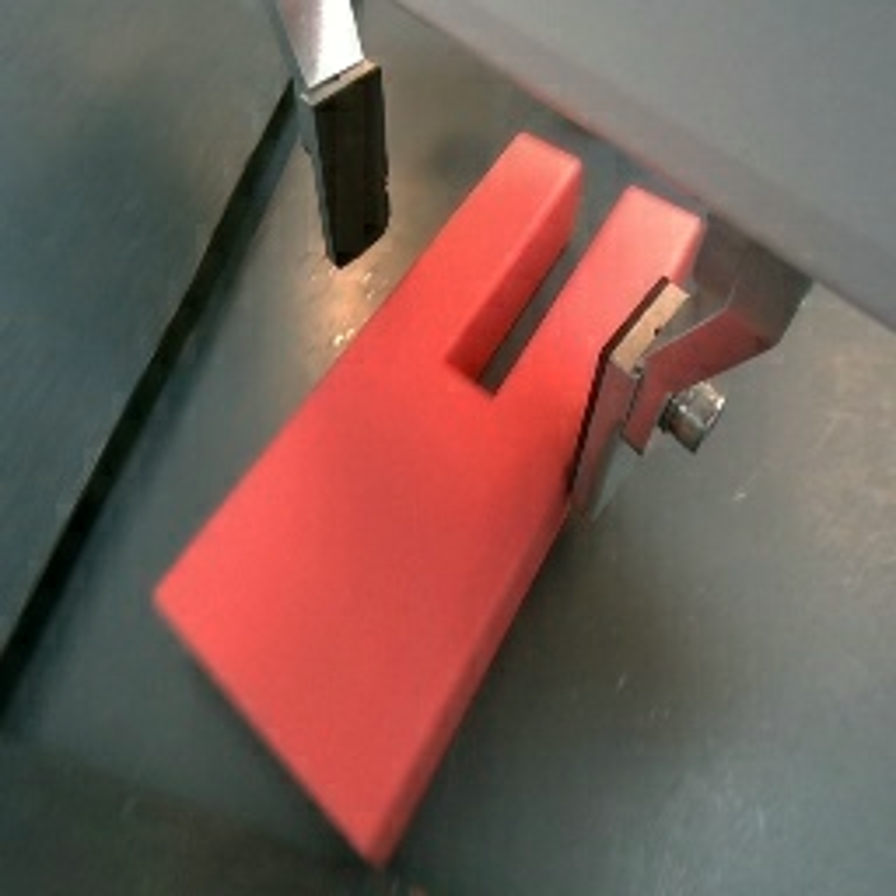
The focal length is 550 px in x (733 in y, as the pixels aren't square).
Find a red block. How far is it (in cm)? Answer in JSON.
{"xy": [351, 596], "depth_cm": 11.5}
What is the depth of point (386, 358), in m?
0.141
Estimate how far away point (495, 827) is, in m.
0.116
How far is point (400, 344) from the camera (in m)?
0.143
